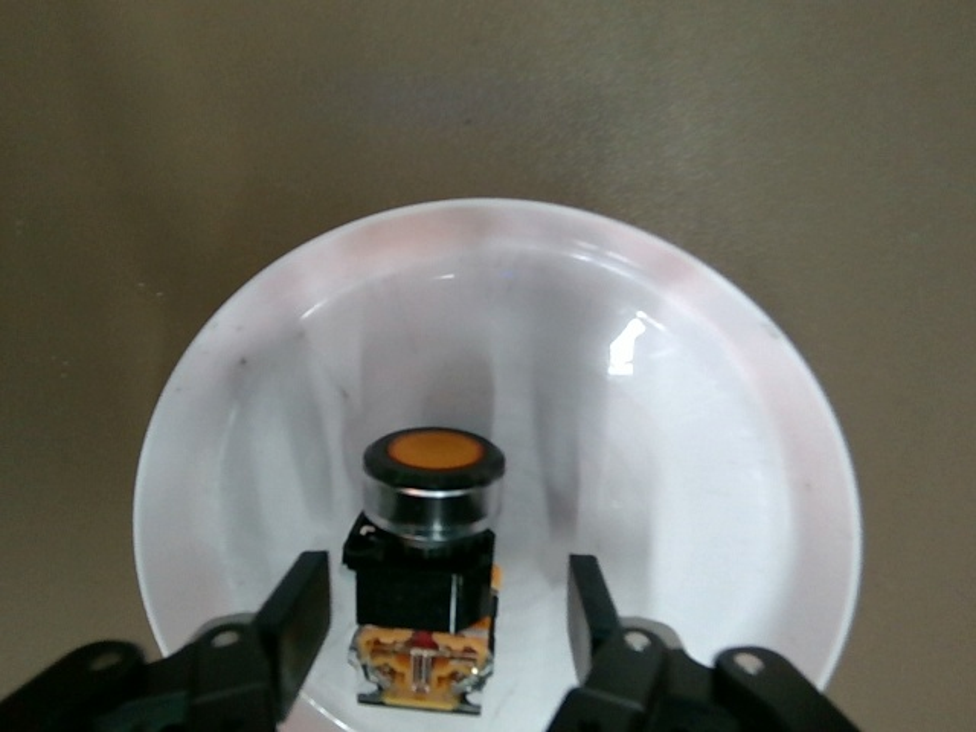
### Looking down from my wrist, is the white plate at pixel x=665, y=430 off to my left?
Nope

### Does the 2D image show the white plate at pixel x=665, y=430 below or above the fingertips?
Above

